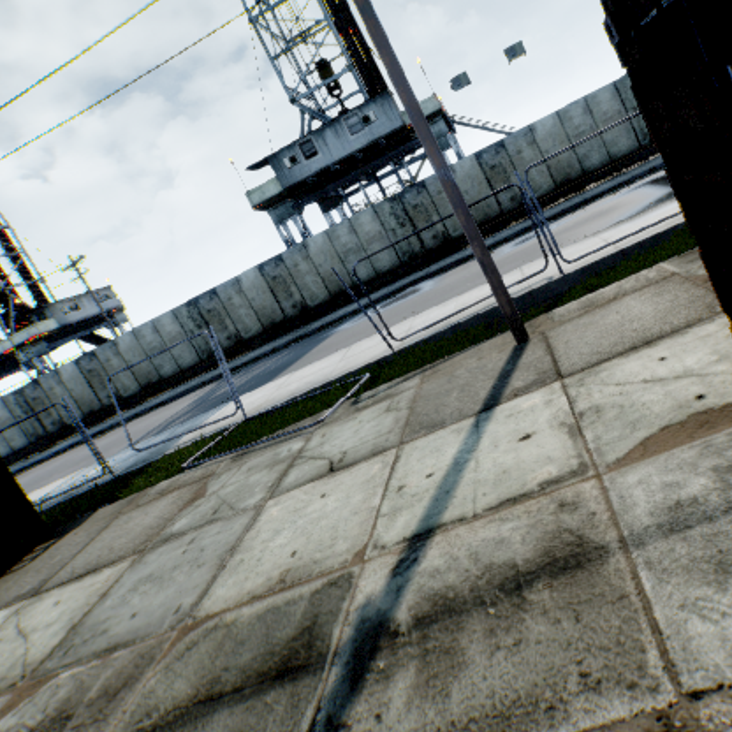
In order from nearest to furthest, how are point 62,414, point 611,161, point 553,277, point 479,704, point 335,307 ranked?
1. point 479,704
2. point 553,277
3. point 611,161
4. point 335,307
5. point 62,414

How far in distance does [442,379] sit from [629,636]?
560 centimetres

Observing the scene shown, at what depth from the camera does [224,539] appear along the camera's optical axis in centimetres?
702

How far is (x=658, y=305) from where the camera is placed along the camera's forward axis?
667 cm

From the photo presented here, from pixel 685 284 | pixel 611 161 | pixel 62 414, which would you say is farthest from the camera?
pixel 62 414

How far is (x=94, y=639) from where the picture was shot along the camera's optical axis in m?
6.34

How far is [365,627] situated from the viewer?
414 cm

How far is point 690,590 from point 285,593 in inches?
130

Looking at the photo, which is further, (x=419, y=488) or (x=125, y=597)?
(x=125, y=597)

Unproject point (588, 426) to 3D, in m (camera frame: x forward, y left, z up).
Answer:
(4.96, -2.00, -0.53)

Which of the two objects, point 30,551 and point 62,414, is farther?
point 62,414

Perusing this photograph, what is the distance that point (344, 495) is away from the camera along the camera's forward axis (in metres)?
6.38

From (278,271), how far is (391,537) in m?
22.2

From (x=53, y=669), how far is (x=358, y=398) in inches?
206

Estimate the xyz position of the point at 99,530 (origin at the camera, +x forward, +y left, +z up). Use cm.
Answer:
(1034, 445, -271)

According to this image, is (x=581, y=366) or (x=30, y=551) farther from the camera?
(x=30, y=551)

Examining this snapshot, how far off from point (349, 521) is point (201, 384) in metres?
20.7

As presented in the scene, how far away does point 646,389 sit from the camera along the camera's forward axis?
16.4 feet

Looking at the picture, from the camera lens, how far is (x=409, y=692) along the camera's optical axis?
340 centimetres

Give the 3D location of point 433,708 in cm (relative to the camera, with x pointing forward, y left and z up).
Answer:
(320, -38, -181)

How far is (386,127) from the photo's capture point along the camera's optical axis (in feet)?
86.0

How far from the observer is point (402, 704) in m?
3.35

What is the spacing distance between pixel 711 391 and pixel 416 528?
2713 mm
